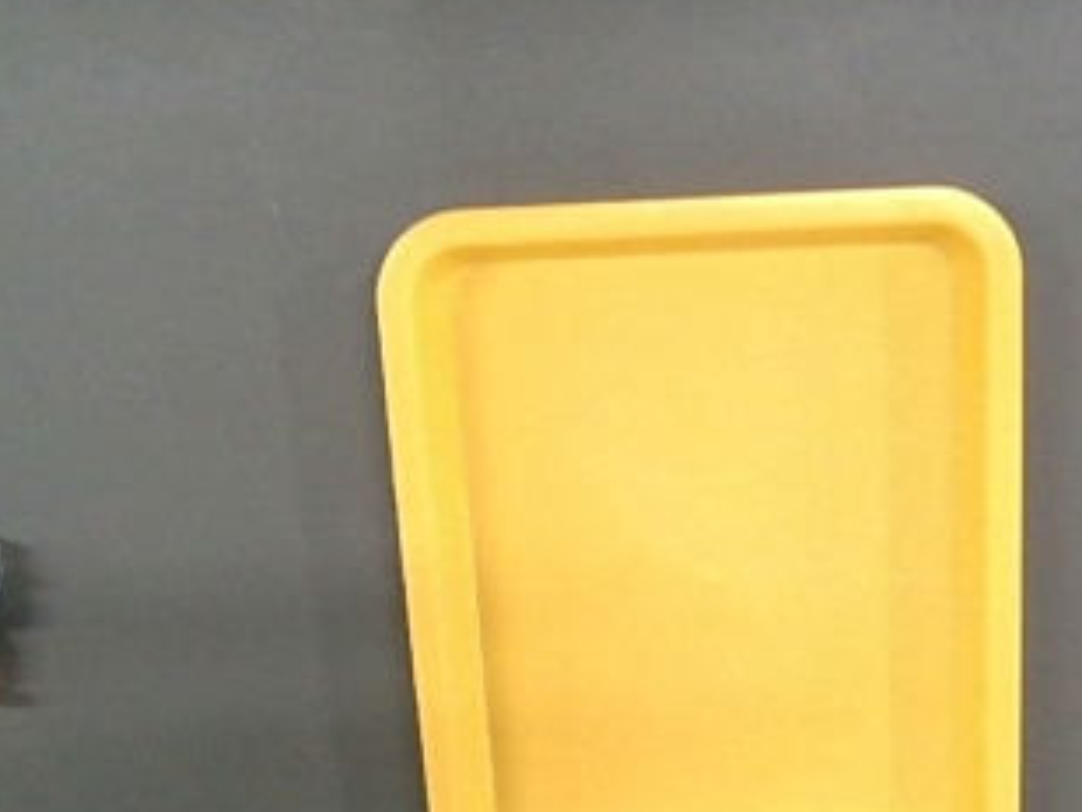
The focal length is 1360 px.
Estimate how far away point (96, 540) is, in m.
0.618
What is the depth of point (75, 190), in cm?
58.3
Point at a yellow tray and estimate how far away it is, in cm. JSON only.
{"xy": [709, 432], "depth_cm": 59.9}
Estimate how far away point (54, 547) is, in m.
0.619
